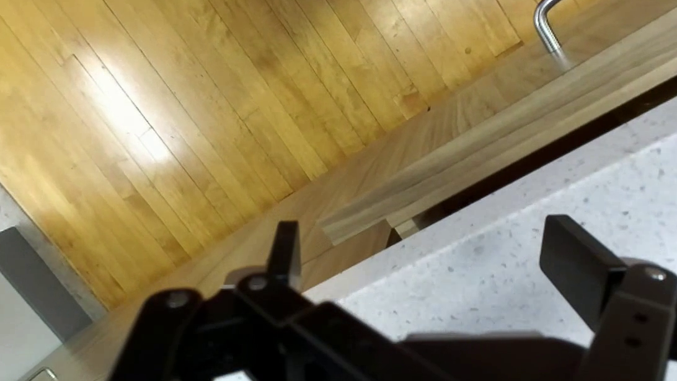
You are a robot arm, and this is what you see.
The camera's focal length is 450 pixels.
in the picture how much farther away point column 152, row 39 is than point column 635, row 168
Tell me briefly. It's 108.7 cm deeper.
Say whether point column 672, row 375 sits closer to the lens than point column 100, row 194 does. yes
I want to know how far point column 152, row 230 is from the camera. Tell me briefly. 148.3 cm from the camera.
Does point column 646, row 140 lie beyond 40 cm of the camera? no
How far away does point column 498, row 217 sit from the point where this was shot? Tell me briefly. Around 20.3 cm.
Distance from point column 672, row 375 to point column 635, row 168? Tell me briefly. I'd say 9.2 cm.
